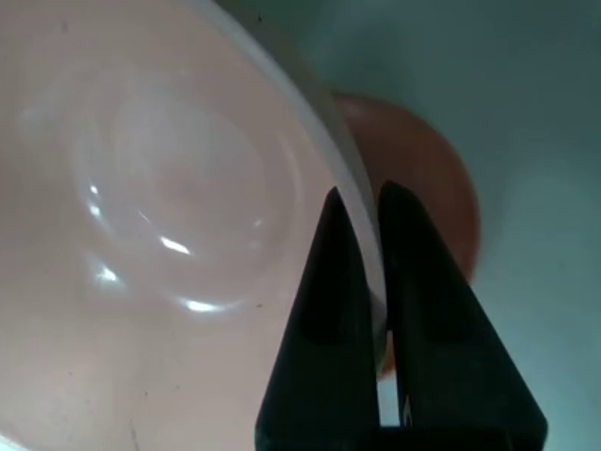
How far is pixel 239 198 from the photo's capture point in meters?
0.160

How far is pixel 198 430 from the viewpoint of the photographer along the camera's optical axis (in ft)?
0.513

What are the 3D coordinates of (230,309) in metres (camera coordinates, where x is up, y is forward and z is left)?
(-0.029, 0.172, 0.024)

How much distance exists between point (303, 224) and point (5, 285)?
0.336ft

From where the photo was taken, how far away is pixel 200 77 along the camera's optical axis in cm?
14.2

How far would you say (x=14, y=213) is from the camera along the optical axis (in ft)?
0.558

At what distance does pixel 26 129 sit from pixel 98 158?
2.2cm

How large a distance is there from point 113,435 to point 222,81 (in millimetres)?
115

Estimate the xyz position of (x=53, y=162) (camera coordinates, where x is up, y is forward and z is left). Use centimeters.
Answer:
(2.1, 16.8, 8.2)

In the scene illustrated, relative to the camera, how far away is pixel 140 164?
16.6 centimetres

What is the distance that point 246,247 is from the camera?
0.165 meters

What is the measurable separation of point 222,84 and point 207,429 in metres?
0.105

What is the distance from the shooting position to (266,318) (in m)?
0.163

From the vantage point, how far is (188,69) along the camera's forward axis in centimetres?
14.2
